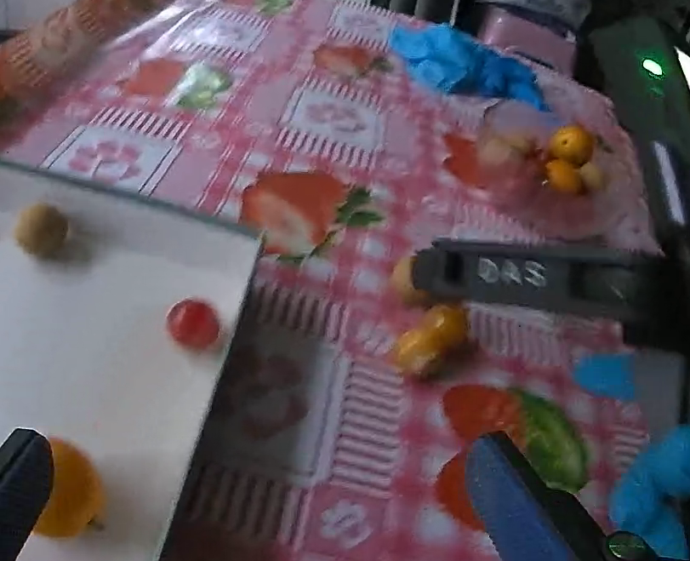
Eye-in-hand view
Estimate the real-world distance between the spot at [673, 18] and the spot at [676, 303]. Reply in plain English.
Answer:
Straight-line distance, the spot at [673, 18] to the spot at [676, 303]: 1.934 meters.
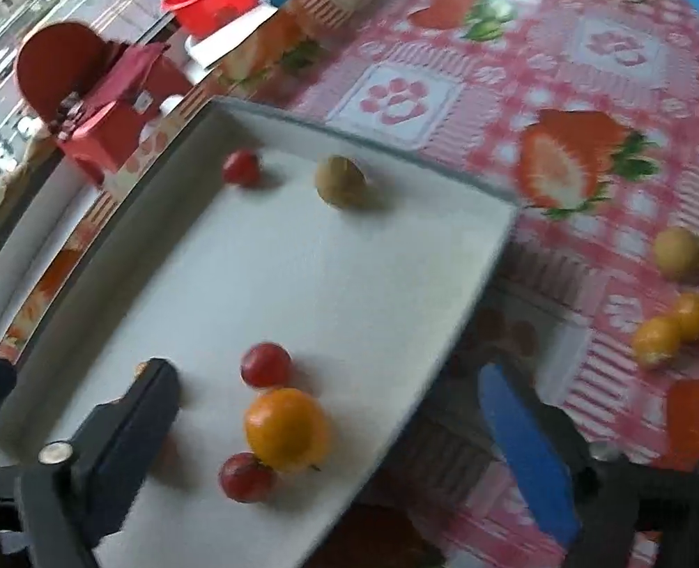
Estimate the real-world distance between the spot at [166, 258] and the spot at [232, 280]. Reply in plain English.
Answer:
Straight-line distance, the spot at [166, 258] to the spot at [232, 280]: 0.055 meters.
